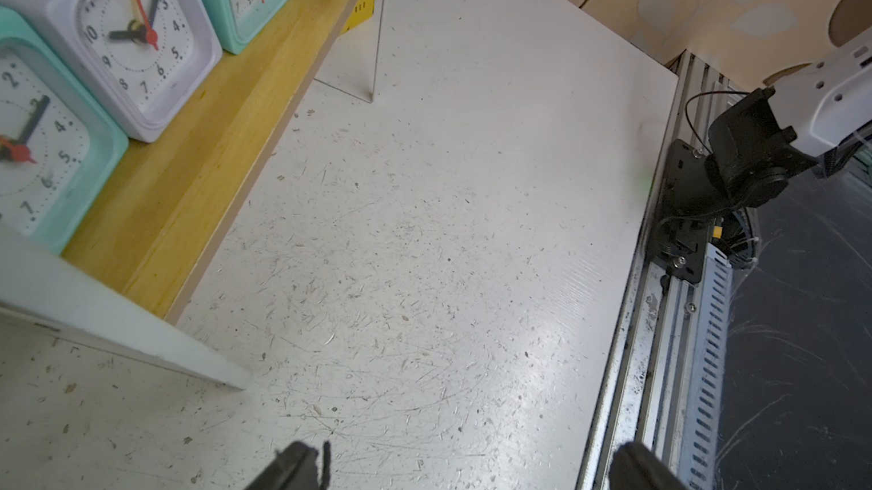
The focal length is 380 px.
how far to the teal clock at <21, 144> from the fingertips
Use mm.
170

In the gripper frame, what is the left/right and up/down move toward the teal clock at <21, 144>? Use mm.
left 146 / up 59

